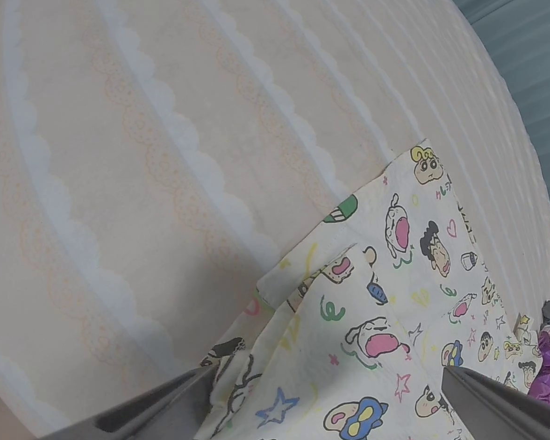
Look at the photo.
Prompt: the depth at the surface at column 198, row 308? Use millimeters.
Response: 123

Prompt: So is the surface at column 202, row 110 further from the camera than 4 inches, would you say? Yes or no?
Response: Yes

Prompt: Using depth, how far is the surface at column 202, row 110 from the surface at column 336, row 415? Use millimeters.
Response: 212

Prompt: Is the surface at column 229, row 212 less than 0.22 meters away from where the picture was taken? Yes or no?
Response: Yes

